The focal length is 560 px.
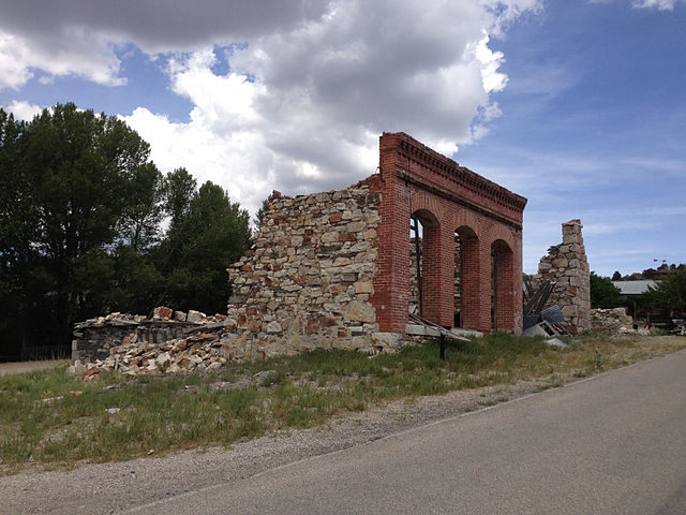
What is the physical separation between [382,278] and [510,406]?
5395 millimetres

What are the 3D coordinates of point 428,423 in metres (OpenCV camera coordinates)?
(1.12, 2.18, 7.31)

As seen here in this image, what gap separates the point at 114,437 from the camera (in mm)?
6770

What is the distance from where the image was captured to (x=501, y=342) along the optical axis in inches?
593

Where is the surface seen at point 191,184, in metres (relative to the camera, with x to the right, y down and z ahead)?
(-10.31, -4.99, 37.75)

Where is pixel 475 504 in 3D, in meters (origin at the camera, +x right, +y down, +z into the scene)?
(1.02, 1.91, 4.30)

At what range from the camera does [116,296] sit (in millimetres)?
27766

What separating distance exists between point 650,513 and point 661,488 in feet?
2.12

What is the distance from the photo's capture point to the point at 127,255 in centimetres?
2961

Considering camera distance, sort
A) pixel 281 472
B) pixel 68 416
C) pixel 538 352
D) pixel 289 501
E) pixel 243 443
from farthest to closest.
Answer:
pixel 538 352 → pixel 68 416 → pixel 243 443 → pixel 281 472 → pixel 289 501

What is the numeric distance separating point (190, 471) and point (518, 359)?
9.94 meters

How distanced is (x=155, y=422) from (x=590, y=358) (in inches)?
428

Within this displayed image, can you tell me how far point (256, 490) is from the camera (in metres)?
4.75

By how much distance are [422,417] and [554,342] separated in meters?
11.1

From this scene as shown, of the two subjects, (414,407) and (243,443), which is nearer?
(243,443)

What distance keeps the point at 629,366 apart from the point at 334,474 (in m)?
10.7

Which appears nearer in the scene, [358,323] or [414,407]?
[414,407]

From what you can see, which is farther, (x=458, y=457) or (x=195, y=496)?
(x=458, y=457)

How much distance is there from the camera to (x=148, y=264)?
33594mm

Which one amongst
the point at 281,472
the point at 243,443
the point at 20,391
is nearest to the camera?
the point at 281,472

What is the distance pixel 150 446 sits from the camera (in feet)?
21.2

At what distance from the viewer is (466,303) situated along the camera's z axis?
665 inches

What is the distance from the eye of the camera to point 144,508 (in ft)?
14.8
